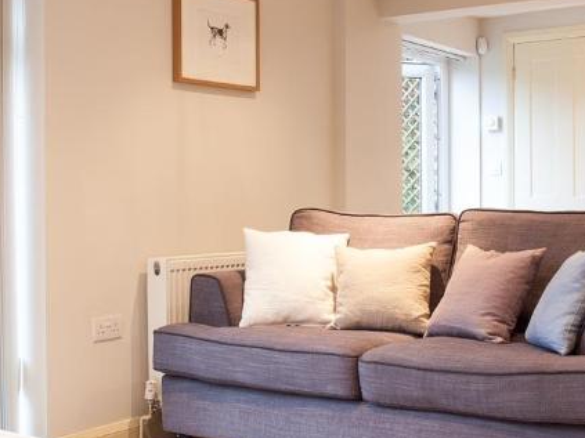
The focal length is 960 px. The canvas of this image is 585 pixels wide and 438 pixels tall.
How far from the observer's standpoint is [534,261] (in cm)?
346

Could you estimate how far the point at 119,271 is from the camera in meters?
4.01

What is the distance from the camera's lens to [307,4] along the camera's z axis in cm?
507

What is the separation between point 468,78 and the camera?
271 inches

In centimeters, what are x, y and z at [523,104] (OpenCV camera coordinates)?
(164, -81, 672)

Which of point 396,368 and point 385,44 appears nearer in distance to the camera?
point 396,368

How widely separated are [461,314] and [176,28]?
1840mm

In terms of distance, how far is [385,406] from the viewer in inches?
124

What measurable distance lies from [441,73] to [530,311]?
146 inches

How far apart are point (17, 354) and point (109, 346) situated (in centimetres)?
38

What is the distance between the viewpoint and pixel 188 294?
4.08 m

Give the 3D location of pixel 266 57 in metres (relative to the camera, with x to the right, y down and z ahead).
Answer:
(-0.13, -0.81, 4.80)

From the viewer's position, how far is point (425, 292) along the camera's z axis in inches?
145

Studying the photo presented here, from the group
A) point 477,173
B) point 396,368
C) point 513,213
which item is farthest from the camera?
point 477,173

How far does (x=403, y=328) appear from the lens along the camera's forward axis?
357 cm

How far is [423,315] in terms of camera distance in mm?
3610

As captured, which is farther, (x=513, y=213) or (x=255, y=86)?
(x=255, y=86)

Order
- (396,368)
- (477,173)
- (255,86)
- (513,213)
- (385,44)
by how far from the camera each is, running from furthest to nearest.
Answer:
(477,173) → (385,44) → (255,86) → (513,213) → (396,368)

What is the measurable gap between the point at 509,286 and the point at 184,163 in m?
1.65

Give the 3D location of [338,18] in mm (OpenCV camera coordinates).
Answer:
(253, -1101, 5239)

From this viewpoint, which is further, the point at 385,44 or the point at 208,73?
the point at 385,44

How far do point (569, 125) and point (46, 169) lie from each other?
13.2 feet

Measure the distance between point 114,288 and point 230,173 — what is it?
90 centimetres
